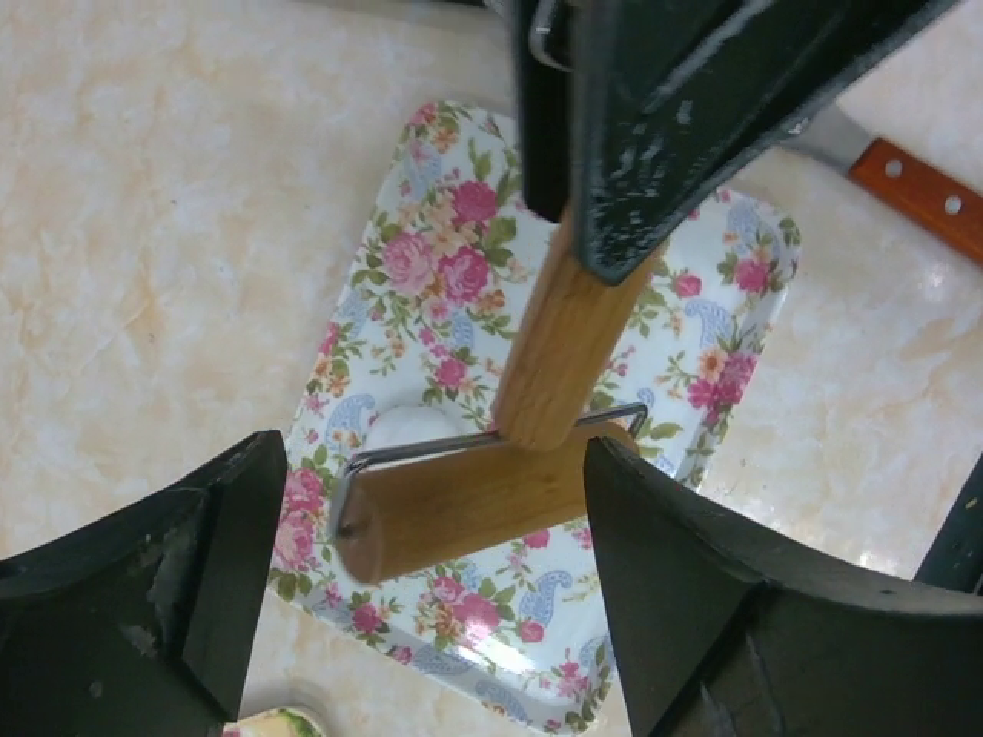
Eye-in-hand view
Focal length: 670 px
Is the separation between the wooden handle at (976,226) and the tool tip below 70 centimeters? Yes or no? Yes
